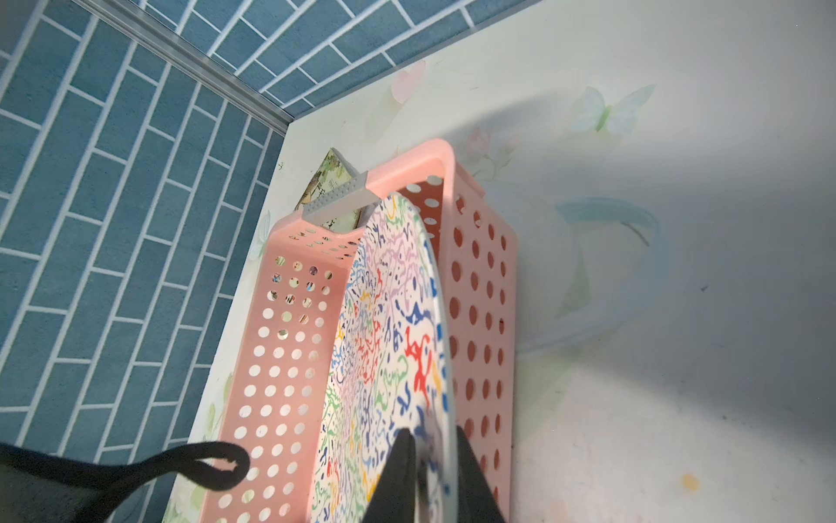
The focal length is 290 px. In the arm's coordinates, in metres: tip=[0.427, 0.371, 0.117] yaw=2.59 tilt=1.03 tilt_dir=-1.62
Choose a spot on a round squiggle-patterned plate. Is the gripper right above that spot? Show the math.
Round squiggle-patterned plate: pixel (390, 380)
Spot straight below the gripper: (533, 422)
Gap right in the picture ≈ -0.023 m
Gap up in the picture ≈ 0.018 m
Picture right, in the arm's axes = (cos(yaw), sin(yaw)) = (cos(2.59), sin(2.59)) = (-0.852, 0.524)
Picture up, in the arm's axes = (-sin(yaw), cos(yaw)) = (-0.524, -0.852)
Move = gap right * picture right + gap up * picture up = -0.023 * (-0.852, 0.524) + 0.018 * (-0.524, -0.852) = (0.010, -0.027) m
Goal = tip + move = (0.427, 0.371) + (0.010, -0.027) = (0.437, 0.344) m
Length of the move = sqrt(0.010^2 + (-0.027)^2) = 0.029 m
Lined up (within 0.02 m)? 0.029 >= 0.02, so no
